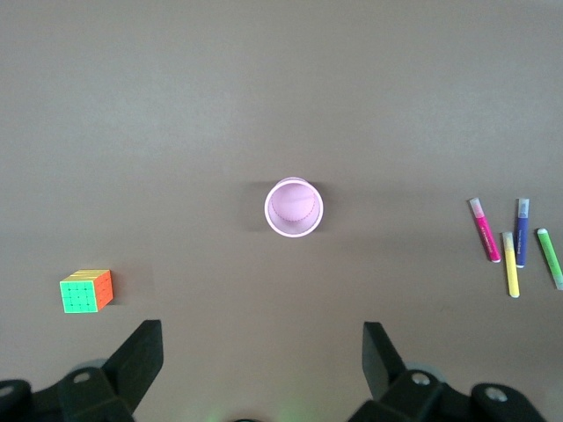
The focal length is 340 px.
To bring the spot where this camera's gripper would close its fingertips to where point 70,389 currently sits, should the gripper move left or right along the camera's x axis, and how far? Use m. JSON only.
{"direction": "left", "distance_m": 0.052}

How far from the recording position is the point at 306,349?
67.9cm

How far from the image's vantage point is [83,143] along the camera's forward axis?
1.988 ft

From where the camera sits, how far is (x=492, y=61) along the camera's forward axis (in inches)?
22.73

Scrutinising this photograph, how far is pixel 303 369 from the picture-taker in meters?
0.688

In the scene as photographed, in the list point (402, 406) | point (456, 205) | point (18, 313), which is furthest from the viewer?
point (18, 313)

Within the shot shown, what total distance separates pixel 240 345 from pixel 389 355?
610 mm

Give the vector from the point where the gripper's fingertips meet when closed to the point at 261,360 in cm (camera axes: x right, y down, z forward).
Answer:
(-3.5, 23.2, 52.0)

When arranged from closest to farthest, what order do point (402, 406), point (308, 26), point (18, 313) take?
point (402, 406)
point (308, 26)
point (18, 313)

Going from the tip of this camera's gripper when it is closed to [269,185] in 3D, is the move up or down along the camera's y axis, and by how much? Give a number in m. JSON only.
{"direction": "up", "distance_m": 0.116}

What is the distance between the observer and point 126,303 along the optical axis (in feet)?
2.174

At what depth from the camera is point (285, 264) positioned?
64.7 cm

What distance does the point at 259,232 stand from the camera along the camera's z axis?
63.6 cm

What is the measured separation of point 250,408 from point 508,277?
0.577 m

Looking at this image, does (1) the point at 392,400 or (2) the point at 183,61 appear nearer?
(1) the point at 392,400

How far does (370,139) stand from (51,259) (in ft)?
2.097

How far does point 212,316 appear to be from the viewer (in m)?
0.667

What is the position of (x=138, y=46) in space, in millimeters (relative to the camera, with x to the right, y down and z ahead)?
(-248, -287, 575)

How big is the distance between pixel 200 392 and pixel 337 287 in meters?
0.360

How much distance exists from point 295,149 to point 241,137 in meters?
0.097

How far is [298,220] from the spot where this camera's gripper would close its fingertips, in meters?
0.465

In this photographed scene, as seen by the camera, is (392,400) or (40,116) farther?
(40,116)

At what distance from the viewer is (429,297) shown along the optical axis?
65.7 centimetres

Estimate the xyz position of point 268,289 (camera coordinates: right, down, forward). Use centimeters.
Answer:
(-3.0, 14.4, 65.6)

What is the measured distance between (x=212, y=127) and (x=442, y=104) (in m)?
0.404

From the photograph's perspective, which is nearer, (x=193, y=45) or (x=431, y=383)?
(x=431, y=383)

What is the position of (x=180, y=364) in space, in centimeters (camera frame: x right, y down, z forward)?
(-20.9, 30.4, 68.7)
